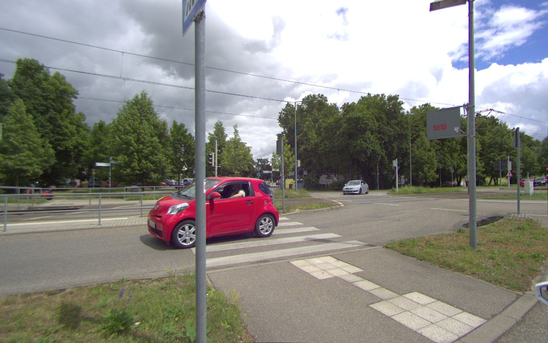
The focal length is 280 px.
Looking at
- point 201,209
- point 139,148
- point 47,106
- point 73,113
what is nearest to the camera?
point 201,209

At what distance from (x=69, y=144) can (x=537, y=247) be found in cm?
3673

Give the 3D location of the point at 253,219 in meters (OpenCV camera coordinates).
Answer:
(-0.55, 1.08, 6.86)

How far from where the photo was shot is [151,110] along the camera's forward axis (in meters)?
26.5

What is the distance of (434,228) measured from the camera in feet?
27.0

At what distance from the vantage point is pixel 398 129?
48245mm

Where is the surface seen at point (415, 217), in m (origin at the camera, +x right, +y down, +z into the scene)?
(5.21, 1.57, 10.45)

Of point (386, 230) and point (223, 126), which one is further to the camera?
point (223, 126)

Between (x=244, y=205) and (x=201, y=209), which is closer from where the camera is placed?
(x=201, y=209)

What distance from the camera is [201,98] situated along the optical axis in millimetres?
2149

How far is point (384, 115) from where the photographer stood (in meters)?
50.3

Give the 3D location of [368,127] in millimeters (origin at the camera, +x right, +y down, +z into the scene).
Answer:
(14440, -6878, 43700)

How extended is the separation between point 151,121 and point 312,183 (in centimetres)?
2899

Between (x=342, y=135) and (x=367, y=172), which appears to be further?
(x=367, y=172)

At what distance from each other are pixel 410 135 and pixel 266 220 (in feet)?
163

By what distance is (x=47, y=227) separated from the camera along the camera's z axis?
7214mm

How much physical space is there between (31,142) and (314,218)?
24.3m

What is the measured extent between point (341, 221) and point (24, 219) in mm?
10228

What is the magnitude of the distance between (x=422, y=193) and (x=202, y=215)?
72.0ft

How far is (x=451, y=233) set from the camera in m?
6.64

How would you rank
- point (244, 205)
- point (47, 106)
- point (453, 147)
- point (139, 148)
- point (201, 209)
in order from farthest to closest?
point (453, 147) > point (47, 106) > point (139, 148) > point (244, 205) > point (201, 209)

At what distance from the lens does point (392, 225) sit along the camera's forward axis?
28.0 ft

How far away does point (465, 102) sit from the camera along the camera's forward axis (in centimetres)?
552
